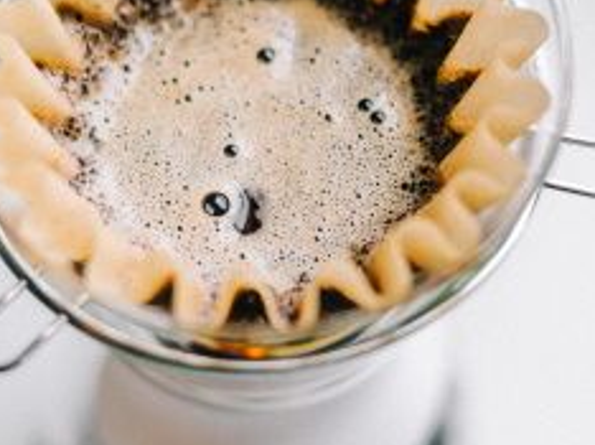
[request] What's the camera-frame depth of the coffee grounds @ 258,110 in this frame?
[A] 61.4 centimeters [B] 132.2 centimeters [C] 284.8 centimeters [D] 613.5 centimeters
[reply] A
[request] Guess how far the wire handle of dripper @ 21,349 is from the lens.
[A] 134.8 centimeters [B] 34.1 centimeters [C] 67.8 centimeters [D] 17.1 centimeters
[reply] C
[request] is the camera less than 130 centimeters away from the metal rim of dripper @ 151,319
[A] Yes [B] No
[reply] A
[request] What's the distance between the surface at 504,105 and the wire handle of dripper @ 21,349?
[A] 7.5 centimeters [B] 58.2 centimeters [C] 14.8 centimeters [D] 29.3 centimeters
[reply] C
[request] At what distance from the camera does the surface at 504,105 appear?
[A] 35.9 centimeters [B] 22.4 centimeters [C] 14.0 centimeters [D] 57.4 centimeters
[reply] D
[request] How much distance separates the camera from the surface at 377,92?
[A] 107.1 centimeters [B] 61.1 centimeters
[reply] B
